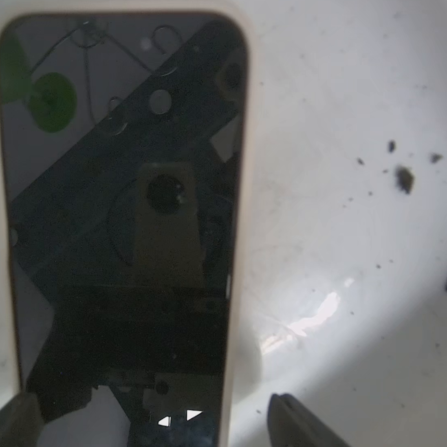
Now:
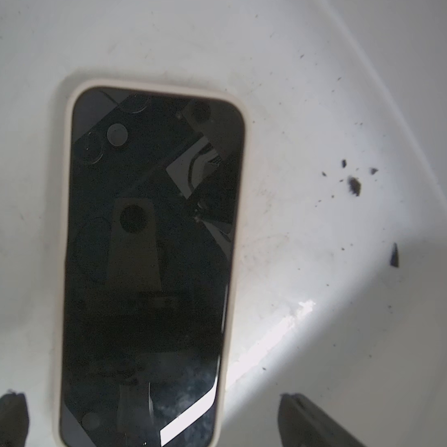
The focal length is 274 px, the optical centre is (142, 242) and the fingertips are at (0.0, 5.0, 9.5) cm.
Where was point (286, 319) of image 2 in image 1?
[292, 353]
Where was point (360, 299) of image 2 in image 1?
[395, 334]
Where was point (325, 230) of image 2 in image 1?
[356, 239]
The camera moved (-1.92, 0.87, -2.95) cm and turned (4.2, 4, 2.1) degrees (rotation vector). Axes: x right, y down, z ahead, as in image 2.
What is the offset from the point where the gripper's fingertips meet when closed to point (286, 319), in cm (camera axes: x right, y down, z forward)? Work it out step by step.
Match in image 1: (292, 353)
Lens distortion: small
Without the rotation = (292, 353) rotated by (-4.2, -4, -2.1) degrees = (277, 367)
Shift in y = 367 − 319 = 48 px
Pixels from centre = 367 − 242 = 125 px
Depth = (focal length × move down − pixels from centre × move ahead) / shift = (274 × 0.87 − 125 × (-2.95)) / 48 = (238.38 − (-368.75)) / 48 = 607.13 / 48 = 12.6 cm
Right of the camera ≈ 6.6 cm
Down from the camera ≈ 3.3 cm
From the fingertips = (right, down, depth) − fingertips = (6.6, 3.3, 12.6) − (0.0, 5.0, 9.5) = (6.6, -1.7, 3.1) cm
Between the fingers? no
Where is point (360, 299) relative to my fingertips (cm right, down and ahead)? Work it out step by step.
Match in image 1: (395, 334)
Lens distortion: small
Without the rotation = (395, 334) rotated by (-4.2, -4, -2.1) degrees = (371, 342)
Shift in y = 342 − 299 = 43 px
Pixels from centre = 342 − 242 = 100 px
Depth = (focal length × move down − pixels from centre × move ahead) / shift = (274 × 0.87 − 100 × (-2.95)) / 43 = (238.38 − (-295)) / 43 = 533.38 / 43 = 12.4 cm
Right of the camera ≈ 9.8 cm
Down from the camera ≈ 2.4 cm
From the fingertips = (right, down, depth) − fingertips = (9.8, 2.4, 12.4) − (0.0, 5.0, 9.5) = (9.8, -2.6, 2.9) cm
Between the fingers? no
